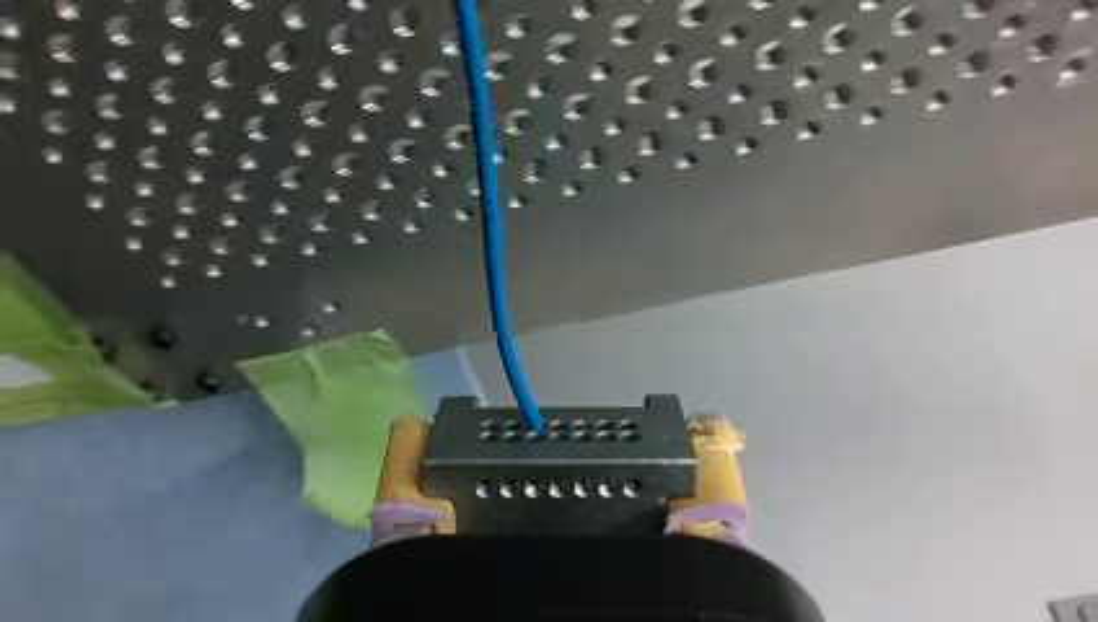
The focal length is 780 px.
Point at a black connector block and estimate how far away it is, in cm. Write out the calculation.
Location: (558, 475)
Endpoints: (420, 466), (697, 463)
Size in the image = sqrt((697 - 420)^2 + (466 - 463)^2) = 277 px
True size ≈ 4.1 cm
Distance = focal length * true size / size in the image = 780 * 4.1 / 277 = 11.5 cm
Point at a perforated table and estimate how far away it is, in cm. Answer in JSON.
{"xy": [775, 156], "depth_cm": 26.4}
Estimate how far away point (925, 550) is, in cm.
50.7
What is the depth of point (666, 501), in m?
0.116
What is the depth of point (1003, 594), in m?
0.568
